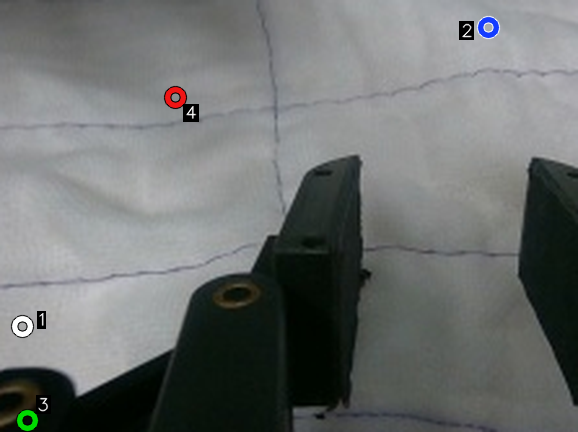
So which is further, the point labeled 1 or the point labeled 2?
The point labeled 2 lies farther out.
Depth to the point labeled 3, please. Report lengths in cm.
Its depth is about 5.7 centimetres.
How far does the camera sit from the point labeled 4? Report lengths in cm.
About 14.6 centimetres.
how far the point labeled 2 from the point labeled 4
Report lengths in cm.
It's about 8.5 centimetres.
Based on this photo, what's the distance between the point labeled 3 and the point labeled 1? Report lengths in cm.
Somewhere around 7.1 centimetres.
